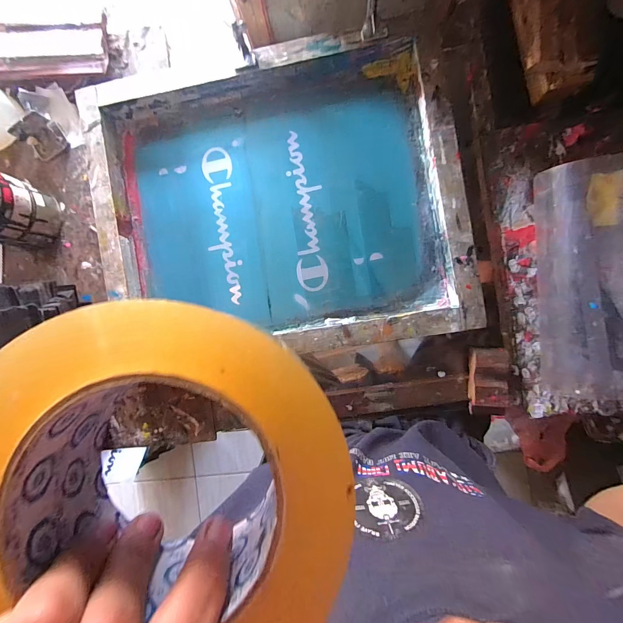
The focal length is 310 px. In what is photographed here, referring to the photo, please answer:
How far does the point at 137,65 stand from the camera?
0.535 meters

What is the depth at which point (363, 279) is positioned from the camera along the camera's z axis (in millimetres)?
507

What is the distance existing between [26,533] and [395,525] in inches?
9.26

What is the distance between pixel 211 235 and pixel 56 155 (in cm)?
31.7

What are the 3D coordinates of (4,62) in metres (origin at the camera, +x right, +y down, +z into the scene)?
(-0.496, -0.402, 0.504)

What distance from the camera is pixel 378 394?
1.688 feet

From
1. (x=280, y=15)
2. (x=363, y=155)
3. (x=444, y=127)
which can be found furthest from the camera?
(x=280, y=15)

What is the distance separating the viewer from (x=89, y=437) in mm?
123

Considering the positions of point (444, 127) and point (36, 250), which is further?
point (36, 250)

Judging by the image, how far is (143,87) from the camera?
525 millimetres

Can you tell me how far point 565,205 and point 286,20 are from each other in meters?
0.563

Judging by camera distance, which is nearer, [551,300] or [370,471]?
[370,471]

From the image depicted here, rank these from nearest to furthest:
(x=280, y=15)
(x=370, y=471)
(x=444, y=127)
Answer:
(x=370, y=471) → (x=444, y=127) → (x=280, y=15)

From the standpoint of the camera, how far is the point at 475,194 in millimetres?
514

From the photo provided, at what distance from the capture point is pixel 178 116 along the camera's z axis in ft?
1.741

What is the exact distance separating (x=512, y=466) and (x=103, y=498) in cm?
122.7

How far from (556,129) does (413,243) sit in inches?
10.76

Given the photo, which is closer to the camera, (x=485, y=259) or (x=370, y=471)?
(x=370, y=471)

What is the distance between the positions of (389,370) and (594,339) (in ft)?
1.094

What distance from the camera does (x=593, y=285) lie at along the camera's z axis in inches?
18.33

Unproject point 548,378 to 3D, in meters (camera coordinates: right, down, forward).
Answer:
(0.358, 0.100, 0.471)

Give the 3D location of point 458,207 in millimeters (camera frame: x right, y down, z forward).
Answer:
(214, -151, 455)

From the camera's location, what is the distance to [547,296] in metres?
0.457
